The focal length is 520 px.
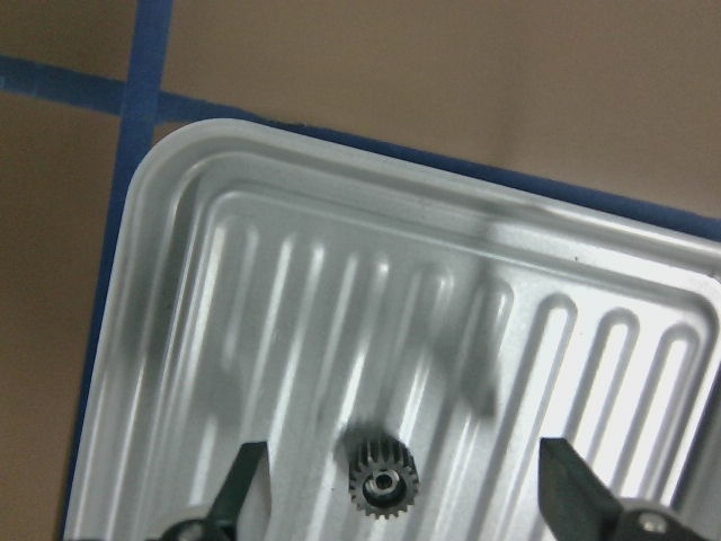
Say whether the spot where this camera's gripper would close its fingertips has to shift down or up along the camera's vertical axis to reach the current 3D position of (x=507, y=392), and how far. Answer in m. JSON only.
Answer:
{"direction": "up", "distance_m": 0.019}

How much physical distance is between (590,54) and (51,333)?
0.602ft

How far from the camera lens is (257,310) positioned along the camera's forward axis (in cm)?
16.1

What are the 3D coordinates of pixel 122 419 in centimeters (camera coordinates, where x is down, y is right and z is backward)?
(4.6, -7.5, -16.3)

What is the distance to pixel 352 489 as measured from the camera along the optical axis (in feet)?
0.518

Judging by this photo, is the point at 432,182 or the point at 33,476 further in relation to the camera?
the point at 33,476

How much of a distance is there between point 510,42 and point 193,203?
0.341 feet

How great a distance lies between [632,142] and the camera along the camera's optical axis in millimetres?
156

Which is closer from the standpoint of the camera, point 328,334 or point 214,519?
point 214,519

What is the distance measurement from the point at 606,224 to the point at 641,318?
1.35 inches

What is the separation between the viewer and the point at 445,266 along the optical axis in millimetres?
160

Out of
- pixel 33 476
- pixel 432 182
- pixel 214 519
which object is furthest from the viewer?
pixel 33 476

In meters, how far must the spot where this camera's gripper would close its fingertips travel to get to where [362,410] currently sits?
0.019

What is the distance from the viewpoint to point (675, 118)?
0.508 ft

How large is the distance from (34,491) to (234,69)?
0.492ft

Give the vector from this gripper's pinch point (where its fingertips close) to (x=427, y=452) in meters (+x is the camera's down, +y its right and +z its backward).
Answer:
(0.001, 0.009, -0.008)

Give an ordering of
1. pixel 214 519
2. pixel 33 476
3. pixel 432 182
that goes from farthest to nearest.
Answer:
pixel 33 476 > pixel 432 182 > pixel 214 519

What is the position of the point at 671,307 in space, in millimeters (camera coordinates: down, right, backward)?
(11, 96, -162)

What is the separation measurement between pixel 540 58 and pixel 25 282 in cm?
16.9

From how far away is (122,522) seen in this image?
0.556 feet

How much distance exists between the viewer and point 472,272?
0.160 meters

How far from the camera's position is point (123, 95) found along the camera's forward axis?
0.153m

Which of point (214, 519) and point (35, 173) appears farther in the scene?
point (35, 173)

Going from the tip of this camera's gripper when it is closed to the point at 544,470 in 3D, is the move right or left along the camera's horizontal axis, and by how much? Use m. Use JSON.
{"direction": "right", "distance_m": 0.038}

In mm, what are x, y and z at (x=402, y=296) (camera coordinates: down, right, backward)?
(8, 12, -161)

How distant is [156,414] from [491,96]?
14.1 centimetres

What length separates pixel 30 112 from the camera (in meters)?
0.154
